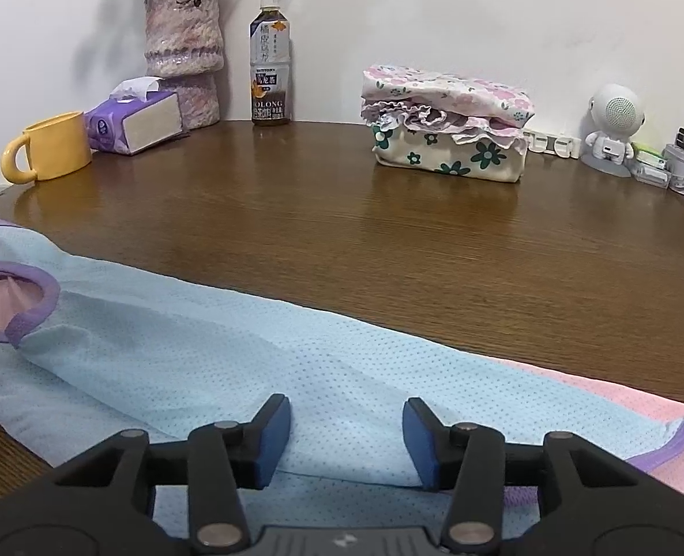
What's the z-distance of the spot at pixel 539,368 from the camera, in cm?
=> 19.3 cm
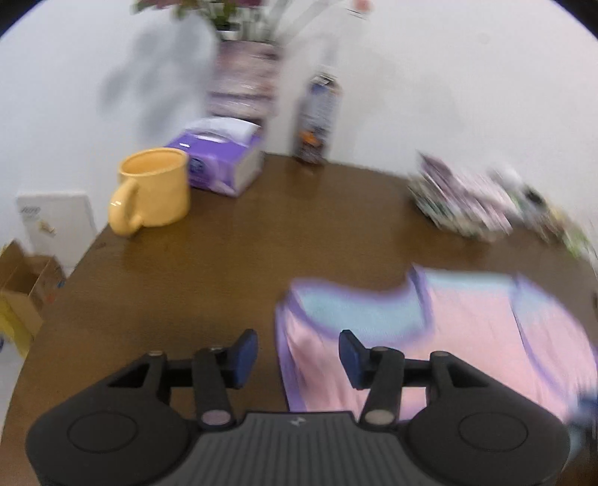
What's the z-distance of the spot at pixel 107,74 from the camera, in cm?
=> 41.1 cm
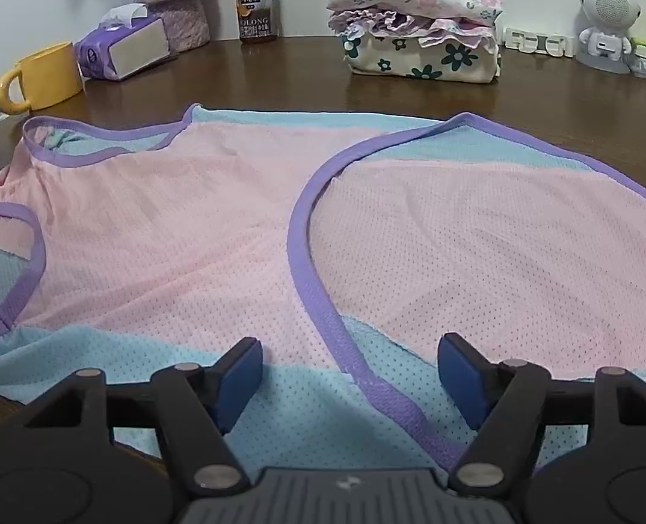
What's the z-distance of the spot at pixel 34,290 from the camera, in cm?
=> 21.3 cm
